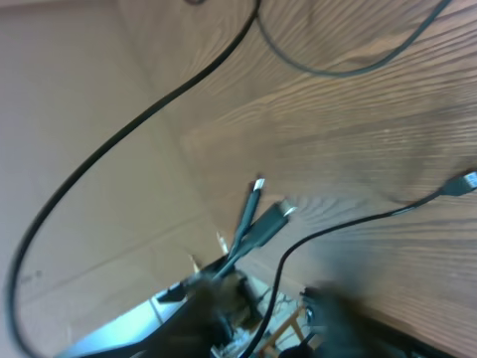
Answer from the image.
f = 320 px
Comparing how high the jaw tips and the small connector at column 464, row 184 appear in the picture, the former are lower.
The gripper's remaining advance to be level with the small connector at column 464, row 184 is 176 mm.
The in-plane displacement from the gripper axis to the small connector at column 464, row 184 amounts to 163 mm to the right and 48 mm down.
